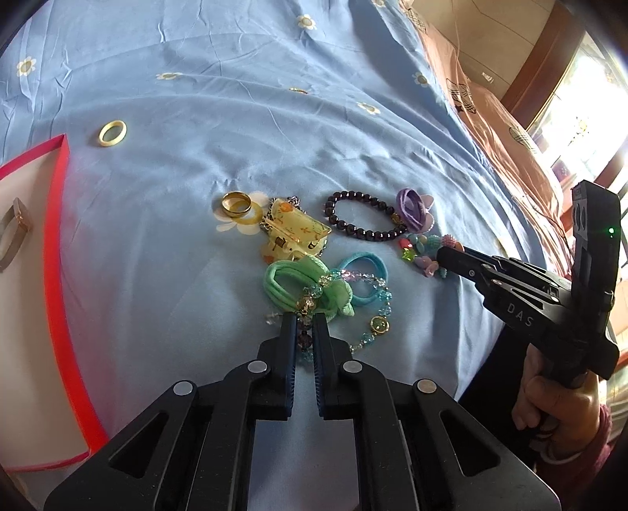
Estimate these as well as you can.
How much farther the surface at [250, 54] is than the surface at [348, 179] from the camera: 102 millimeters.
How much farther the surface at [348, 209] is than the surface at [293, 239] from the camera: 56 millimeters.
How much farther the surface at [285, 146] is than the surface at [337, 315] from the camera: 85 millimeters.
